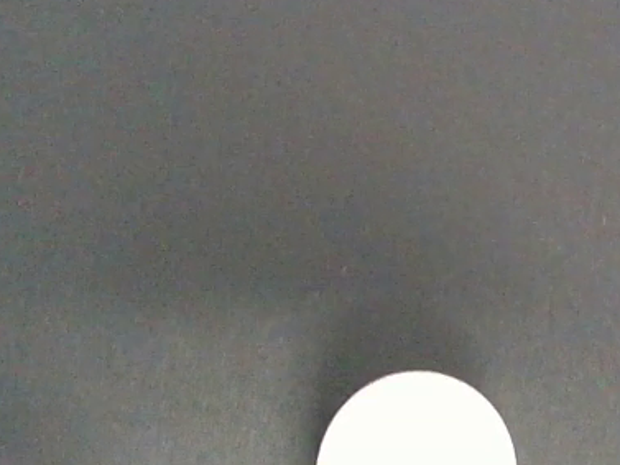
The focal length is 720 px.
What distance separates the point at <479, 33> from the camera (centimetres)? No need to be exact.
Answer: approx. 16cm
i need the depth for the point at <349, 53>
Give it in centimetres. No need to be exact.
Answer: approx. 16cm
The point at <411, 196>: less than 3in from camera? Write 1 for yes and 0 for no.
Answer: 0
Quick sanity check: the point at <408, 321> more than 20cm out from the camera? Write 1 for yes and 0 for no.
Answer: 0
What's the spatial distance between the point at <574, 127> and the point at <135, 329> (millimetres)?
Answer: approx. 105mm
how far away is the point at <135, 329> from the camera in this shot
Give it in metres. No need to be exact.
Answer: approx. 0.14m
